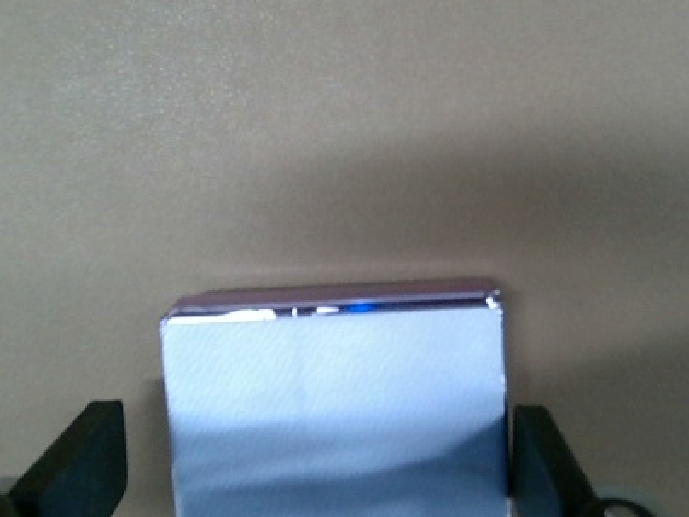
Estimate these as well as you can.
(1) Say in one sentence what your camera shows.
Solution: A boxy, pale blue object with a shiny, dark purplish edge sits between two dark gripper fingers in front of a plain beige surface.
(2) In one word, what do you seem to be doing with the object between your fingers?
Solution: Grasping
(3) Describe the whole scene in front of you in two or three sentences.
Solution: A plain beige or tan surface fills most of the view, with soft shadows on the right. At the bottom centre is a boxy object with a pale blue, faintly textured face and a glossy, dark purplish top edge. A dark gripper finger is visible on either side of it.
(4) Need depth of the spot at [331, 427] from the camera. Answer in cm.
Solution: 14.6 centimeters
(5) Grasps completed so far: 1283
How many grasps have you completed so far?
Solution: I have completed 1283 grasps so far.
